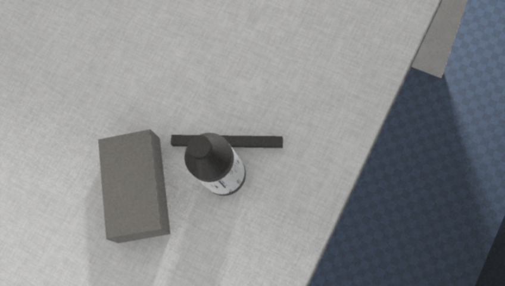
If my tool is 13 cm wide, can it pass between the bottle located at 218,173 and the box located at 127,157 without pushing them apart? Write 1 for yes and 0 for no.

0

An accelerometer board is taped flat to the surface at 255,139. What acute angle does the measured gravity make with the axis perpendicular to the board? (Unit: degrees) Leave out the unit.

0

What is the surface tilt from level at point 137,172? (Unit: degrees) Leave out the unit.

0

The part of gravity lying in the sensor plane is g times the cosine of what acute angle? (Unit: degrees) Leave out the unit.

72

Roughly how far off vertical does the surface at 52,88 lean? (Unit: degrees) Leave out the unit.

90

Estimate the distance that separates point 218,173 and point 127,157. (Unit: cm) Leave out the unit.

18

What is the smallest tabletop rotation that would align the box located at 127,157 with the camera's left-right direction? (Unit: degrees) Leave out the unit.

81

